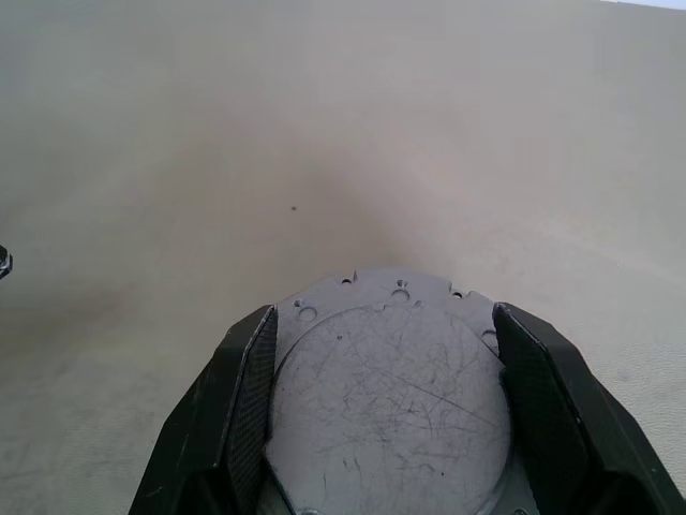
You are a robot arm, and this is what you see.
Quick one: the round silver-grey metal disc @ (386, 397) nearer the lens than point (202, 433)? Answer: Nope
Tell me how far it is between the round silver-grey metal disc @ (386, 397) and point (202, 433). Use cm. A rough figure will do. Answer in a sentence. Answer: From the round silver-grey metal disc @ (386, 397) to point (202, 433) it is 4 cm.
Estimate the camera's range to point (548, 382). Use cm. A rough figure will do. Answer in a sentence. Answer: From the look of it, point (548, 382) is 7 cm from the camera.
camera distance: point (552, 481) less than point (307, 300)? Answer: Yep
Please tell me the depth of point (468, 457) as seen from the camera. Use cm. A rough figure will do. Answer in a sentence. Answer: The estimated depth of point (468, 457) from the camera is 8 cm.
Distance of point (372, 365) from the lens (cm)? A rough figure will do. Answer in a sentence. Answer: Measured from the camera, point (372, 365) is 9 cm away.
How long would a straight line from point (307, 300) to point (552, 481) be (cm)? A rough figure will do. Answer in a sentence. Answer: From point (307, 300) to point (552, 481) it is 6 cm.
